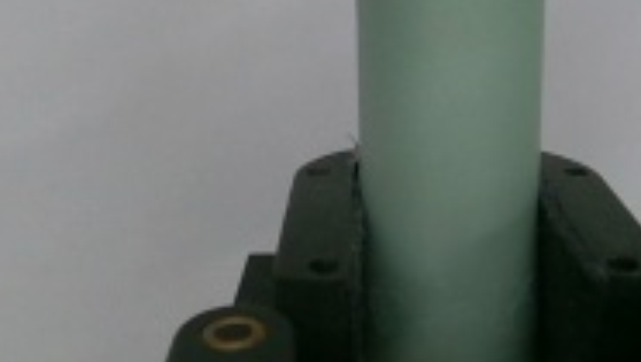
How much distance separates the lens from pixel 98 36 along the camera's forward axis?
17.8cm

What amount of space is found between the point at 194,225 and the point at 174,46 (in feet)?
0.142

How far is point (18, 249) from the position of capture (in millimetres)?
166

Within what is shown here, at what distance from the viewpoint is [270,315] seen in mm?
75

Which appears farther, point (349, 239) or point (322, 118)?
point (322, 118)

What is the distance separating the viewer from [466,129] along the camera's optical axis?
8.3 cm

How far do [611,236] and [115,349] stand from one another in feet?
0.372

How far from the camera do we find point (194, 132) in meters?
0.172

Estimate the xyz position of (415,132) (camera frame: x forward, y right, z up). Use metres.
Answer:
(0.084, 0.011, 0.005)

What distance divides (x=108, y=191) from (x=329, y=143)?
5.0 cm

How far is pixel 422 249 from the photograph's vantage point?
8.7 centimetres

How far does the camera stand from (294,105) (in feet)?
0.569

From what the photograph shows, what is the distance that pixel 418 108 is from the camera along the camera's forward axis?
0.083m

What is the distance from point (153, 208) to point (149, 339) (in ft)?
0.093

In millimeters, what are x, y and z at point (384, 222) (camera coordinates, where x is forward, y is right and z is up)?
(89, 8, -5)

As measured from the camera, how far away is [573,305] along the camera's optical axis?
0.262 ft

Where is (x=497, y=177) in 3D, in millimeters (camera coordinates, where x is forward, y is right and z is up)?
(85, 20, 0)

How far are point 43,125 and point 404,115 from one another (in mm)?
115

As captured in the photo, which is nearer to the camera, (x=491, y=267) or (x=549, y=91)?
(x=491, y=267)

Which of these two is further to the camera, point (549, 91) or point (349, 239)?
point (549, 91)

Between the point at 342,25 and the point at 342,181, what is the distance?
90 millimetres
